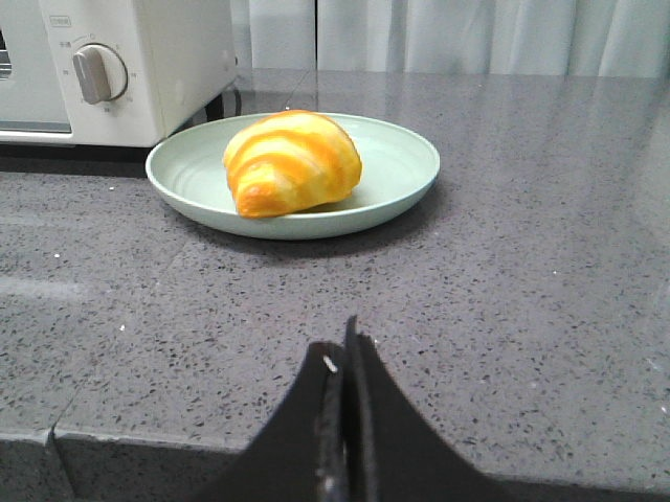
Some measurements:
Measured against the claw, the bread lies left.
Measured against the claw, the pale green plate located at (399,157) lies right.
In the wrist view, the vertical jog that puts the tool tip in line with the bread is 1.4 centimetres up.
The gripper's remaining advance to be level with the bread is 17.1 centimetres.
